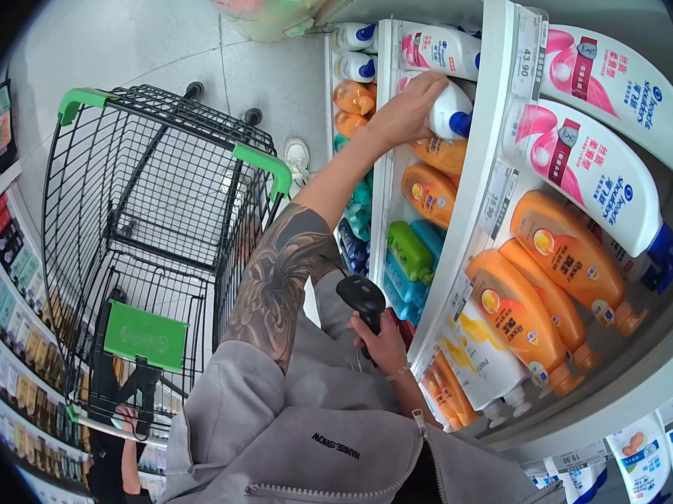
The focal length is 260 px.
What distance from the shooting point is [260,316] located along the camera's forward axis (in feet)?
0.72

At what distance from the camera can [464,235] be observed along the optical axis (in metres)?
0.33

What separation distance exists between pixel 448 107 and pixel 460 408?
0.60 meters

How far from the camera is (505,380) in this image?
12.30 inches

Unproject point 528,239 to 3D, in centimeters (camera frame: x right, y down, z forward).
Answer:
(28.0, -2.0, 30.5)

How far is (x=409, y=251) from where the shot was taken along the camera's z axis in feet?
2.06

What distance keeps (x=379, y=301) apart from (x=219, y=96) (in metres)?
0.92

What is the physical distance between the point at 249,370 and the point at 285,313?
68 mm

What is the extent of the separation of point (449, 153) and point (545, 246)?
0.23 m

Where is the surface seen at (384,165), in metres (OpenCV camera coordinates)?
(0.112, -0.207, 0.587)

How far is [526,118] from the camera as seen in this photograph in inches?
7.41

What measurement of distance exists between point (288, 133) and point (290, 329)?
2.980 ft

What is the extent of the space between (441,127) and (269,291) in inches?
12.74

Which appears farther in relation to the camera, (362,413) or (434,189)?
(434,189)

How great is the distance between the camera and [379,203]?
0.67m

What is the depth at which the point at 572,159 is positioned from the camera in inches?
5.91

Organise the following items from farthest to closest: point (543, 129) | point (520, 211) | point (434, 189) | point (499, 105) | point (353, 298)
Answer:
point (434, 189) > point (353, 298) > point (520, 211) > point (499, 105) > point (543, 129)

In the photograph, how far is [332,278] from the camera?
25.88 inches

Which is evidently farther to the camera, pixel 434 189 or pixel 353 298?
pixel 434 189

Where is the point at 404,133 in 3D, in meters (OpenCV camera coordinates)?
(0.098, -0.175, 0.346)

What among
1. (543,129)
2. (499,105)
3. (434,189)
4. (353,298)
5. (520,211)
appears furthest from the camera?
(434,189)

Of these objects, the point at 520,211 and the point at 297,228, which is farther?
the point at 520,211

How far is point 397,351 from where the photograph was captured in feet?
1.36
